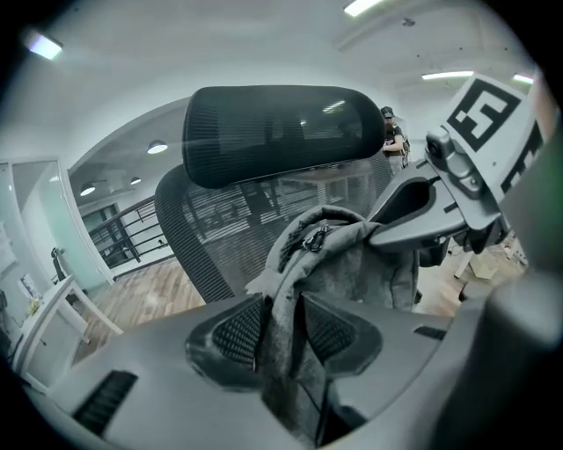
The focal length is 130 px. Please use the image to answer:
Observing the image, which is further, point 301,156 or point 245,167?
point 301,156

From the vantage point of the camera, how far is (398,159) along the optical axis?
1.279m

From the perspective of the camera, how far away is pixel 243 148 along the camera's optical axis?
0.509ft

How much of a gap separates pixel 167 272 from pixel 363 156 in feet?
7.415

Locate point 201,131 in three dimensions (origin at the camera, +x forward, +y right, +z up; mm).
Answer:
(116, -88, 105)

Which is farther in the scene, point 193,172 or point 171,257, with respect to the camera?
point 171,257

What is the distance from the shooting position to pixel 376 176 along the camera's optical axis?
0.913ft

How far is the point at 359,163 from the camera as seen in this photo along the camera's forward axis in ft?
0.863

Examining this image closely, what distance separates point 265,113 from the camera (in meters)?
0.155

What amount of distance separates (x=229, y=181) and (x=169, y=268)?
2137 mm

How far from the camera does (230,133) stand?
0.455 feet

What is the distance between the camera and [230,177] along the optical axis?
0.164 metres

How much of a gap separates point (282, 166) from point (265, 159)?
0.032 metres

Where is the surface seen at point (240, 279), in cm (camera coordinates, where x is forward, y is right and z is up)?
(19.9, -6.5, -8.7)

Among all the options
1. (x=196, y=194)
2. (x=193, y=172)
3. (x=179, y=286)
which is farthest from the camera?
(x=179, y=286)

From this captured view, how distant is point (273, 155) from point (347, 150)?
0.502 ft

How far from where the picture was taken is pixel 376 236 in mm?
132

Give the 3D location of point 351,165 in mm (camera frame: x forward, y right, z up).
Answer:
(257, 154, 132)

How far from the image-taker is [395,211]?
14.0 cm

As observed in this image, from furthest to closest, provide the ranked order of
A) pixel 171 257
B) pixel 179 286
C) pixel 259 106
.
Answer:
1. pixel 171 257
2. pixel 179 286
3. pixel 259 106

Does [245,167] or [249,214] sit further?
[249,214]

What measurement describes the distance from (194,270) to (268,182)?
0.181 meters

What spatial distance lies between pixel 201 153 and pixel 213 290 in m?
0.192
